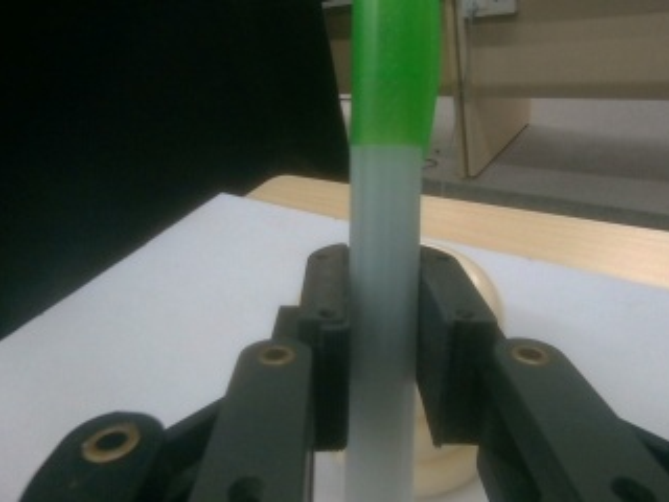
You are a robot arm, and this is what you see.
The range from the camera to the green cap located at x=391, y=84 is nine centimetres.
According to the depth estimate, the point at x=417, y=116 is nine centimetres from the camera.
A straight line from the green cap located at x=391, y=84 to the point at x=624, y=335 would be twenty-seven centimetres long.
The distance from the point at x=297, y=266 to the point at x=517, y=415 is thirty-seven centimetres.
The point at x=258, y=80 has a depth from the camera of one hundred twelve centimetres.
